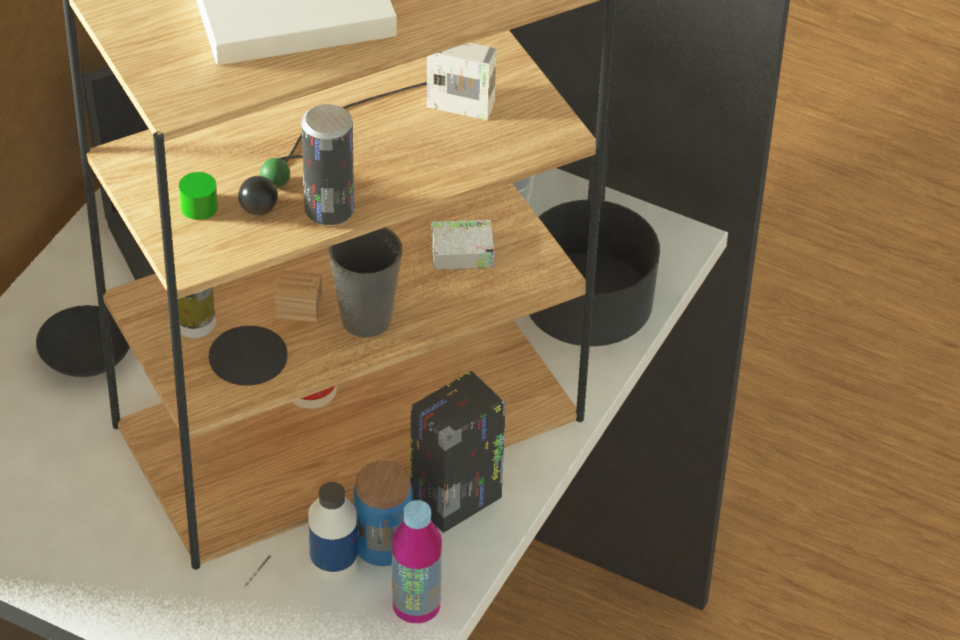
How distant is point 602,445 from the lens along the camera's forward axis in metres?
4.094

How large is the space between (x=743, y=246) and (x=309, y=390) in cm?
85.5

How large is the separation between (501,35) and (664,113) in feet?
1.691

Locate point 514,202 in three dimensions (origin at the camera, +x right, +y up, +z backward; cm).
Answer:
(4.1, 14.1, -324.1)

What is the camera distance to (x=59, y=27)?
3.379m

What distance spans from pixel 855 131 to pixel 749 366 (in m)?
0.639

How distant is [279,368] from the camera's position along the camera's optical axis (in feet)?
9.983

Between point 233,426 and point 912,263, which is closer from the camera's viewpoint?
point 233,426

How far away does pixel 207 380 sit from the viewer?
3034 millimetres

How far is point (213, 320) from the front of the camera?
308.0cm

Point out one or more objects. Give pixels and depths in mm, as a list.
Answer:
- coaster (248, 355): 3055 mm
- box (457, 450): 3100 mm

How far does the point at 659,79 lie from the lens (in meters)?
3.536

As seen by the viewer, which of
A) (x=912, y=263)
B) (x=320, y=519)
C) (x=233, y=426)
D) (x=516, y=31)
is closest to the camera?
(x=320, y=519)

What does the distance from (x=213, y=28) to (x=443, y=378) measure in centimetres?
75.4

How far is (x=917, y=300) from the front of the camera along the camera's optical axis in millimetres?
4720

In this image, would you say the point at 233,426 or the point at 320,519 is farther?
the point at 233,426

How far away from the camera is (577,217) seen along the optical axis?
346.4 cm

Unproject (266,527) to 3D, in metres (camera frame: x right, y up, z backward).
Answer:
(-0.250, -0.243, -3.177)
